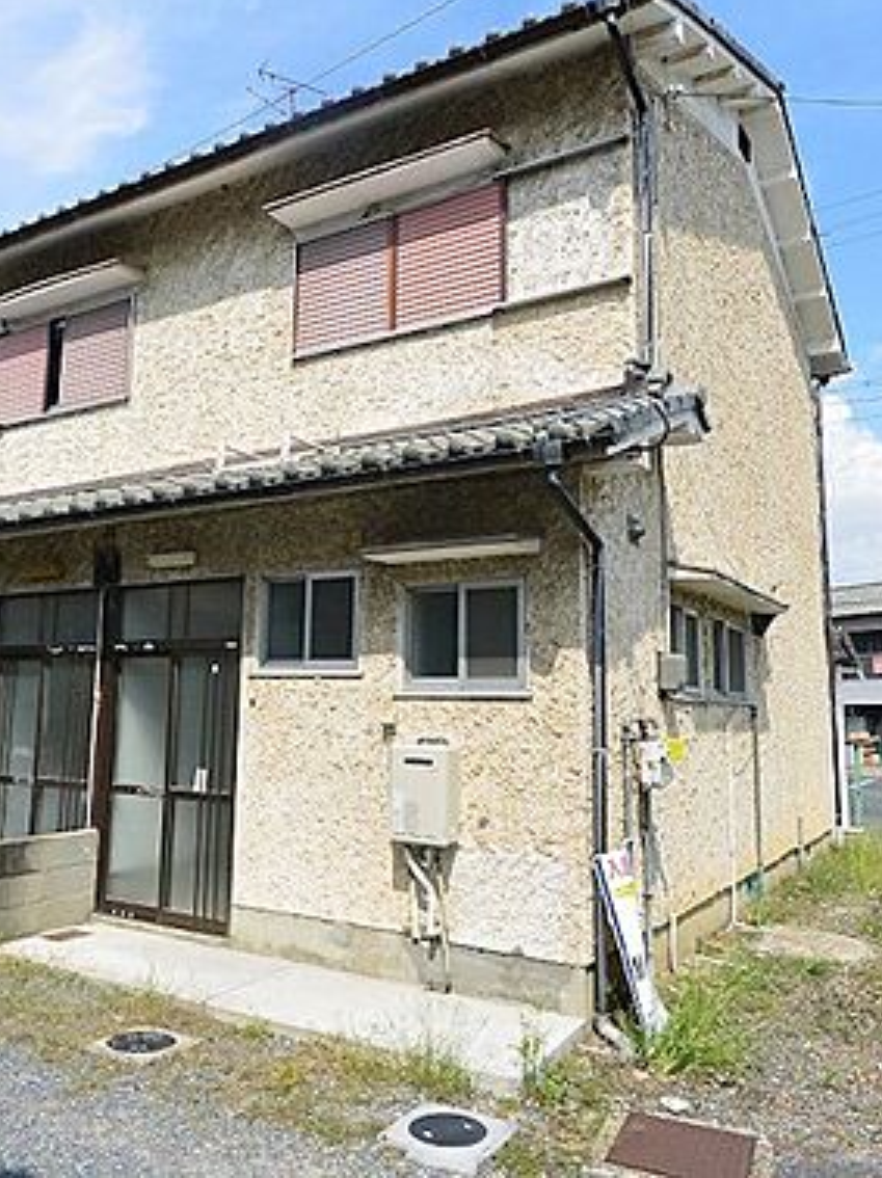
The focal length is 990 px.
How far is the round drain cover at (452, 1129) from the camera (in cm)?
445.7
